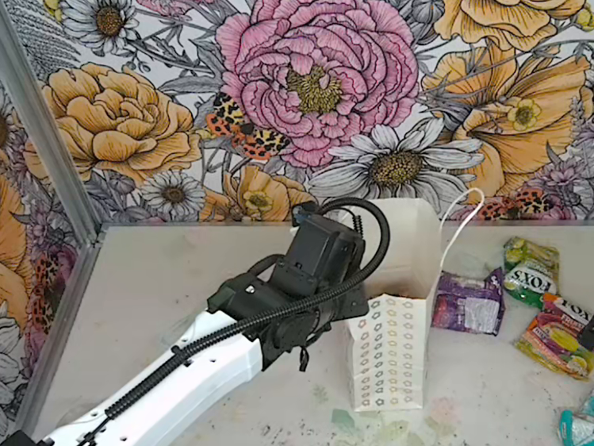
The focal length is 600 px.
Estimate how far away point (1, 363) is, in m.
0.973
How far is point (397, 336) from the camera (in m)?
0.841
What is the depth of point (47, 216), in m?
1.123
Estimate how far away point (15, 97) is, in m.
1.000
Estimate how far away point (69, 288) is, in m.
1.203
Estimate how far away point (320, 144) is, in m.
1.128
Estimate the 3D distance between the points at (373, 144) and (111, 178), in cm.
51.9
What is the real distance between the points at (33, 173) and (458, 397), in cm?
84.1
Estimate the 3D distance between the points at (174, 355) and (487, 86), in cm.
76.0
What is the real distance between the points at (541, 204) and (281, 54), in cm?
61.0
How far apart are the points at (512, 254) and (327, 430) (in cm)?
49.3
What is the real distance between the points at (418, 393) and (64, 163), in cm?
77.2
